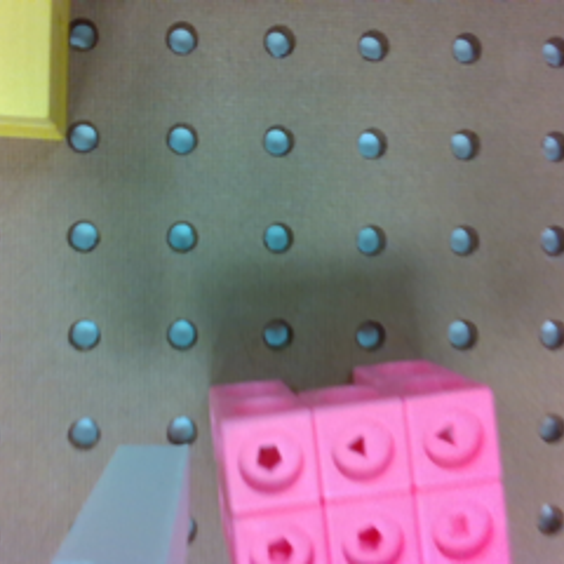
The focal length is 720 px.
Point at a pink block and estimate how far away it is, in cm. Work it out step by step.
Location: (461, 520)
Opposite edges: (419, 529), (505, 522)
Span in the image = √((505 − 419)² + (529 − 522)²) = 86 px
Physical span ≈ 1.9 cm
Depth = focal length × physical span ÷ span in the image = 720 × 1.9 ÷ 86 = 15.9 cm
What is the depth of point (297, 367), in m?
0.19
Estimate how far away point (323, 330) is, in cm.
19.2
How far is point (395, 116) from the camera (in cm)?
19.3
